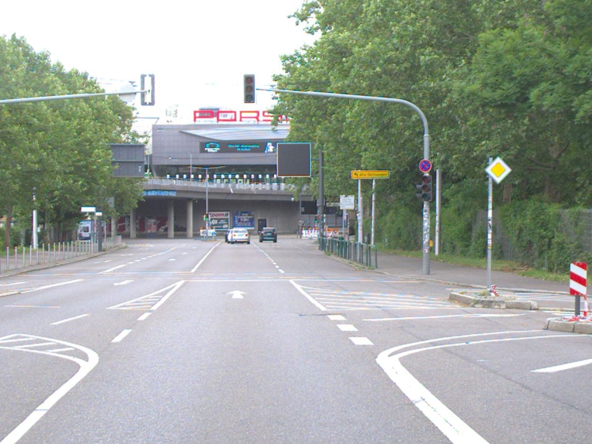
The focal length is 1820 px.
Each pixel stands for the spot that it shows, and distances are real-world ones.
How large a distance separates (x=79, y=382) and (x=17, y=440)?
4603mm

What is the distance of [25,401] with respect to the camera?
15745 mm

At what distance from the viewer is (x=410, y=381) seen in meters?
17.9

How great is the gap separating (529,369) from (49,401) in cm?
616

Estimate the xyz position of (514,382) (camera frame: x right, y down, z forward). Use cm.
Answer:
(218, 159, 1816)

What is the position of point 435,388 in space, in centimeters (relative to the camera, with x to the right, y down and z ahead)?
(132, 157, 1725)

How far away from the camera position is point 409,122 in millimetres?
75142

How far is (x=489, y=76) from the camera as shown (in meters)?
61.2

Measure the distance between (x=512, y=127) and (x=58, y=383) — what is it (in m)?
44.2

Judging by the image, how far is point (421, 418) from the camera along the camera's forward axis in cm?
1460

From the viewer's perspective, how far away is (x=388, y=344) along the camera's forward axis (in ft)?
76.8

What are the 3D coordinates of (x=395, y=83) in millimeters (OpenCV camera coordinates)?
(3678, -5064, 67182)

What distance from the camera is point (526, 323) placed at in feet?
95.2

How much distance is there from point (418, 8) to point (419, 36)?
195 cm

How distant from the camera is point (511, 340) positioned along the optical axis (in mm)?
24900

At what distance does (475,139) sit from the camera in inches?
2521

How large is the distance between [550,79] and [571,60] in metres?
3.13

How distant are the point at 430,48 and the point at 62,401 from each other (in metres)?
50.9
